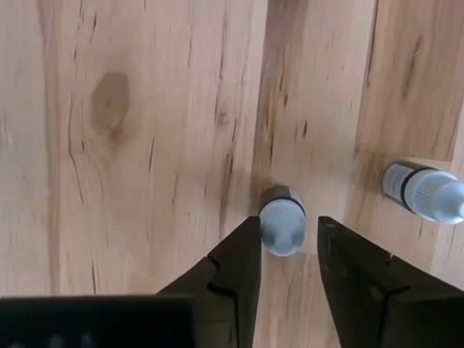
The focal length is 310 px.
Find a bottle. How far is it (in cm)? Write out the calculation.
Pixel: (425, 188)
Edge pixels: (420, 216), (442, 171)
Span in the image = √((442 − 420)² + (216 − 171)²) = 50 px
Actual span ≈ 1.8 cm
Depth = focal length × actual span ÷ span in the image = 310 × 1.8 ÷ 50 = 11.2 cm
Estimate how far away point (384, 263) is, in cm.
7.0
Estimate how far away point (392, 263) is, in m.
0.070
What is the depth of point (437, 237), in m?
0.142
